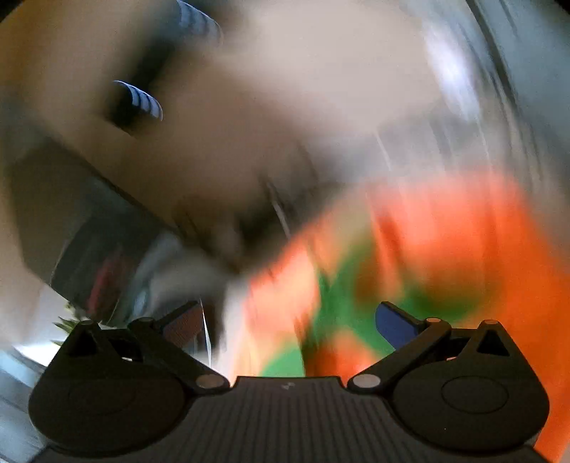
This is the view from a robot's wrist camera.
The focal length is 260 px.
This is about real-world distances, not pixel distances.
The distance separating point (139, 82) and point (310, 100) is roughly 27 cm.
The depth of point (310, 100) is 36 cm.
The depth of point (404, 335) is 10 cm.
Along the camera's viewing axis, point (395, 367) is 6 cm out.
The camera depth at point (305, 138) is 41 cm.
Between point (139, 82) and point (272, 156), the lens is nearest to point (139, 82).
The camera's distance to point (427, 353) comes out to 7 cm.
